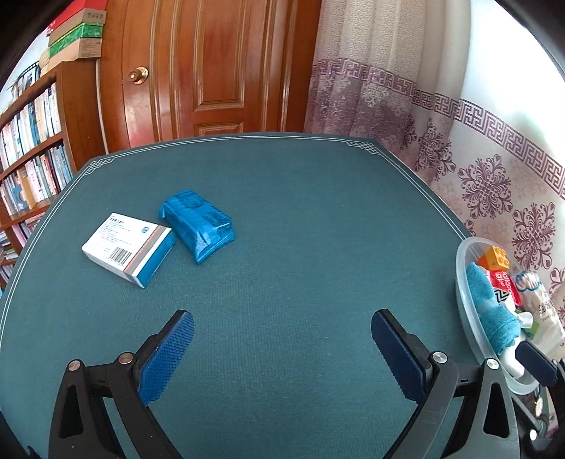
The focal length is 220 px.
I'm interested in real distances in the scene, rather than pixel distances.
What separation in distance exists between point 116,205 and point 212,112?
0.622m

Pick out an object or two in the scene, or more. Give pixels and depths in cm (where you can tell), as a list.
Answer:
- bookshelf (34, 151)
- table (299, 197): 28.0 cm
- wooden door (219, 66): 54.9 cm

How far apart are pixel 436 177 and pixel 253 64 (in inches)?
27.82

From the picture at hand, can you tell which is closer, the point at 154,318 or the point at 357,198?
the point at 154,318

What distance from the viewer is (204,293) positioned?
174mm

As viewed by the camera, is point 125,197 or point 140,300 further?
point 125,197

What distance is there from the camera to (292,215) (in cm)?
25.4

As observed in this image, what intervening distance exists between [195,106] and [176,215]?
2.267ft

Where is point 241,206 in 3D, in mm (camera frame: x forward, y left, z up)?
(258, 52, 51)

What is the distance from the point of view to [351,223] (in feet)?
0.836

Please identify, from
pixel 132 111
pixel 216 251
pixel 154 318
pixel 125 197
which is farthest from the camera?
pixel 132 111

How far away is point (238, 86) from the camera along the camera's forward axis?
0.626 meters

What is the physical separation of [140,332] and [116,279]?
0.224ft

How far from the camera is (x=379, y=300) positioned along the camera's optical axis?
18.3 centimetres

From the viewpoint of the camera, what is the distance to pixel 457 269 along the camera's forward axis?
173mm

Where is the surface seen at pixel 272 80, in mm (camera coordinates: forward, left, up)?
(634, 44, 627)

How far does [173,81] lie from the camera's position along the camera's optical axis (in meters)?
0.534

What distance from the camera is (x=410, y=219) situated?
27.8 cm
